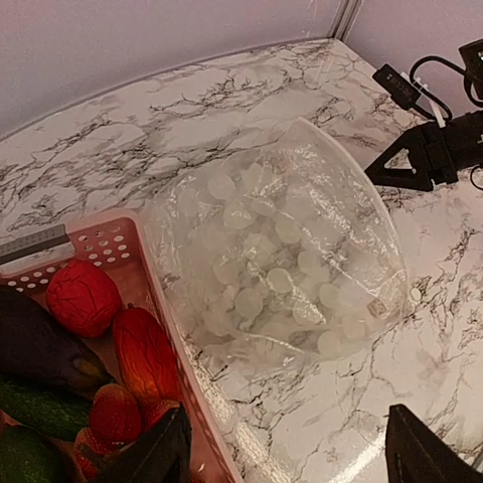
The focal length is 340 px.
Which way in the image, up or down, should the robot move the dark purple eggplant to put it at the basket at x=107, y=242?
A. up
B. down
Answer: A. up
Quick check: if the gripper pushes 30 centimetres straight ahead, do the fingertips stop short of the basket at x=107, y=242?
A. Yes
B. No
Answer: B. No
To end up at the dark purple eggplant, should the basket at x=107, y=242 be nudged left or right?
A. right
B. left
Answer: B. left
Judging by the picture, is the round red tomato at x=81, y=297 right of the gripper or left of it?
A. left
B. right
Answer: A. left
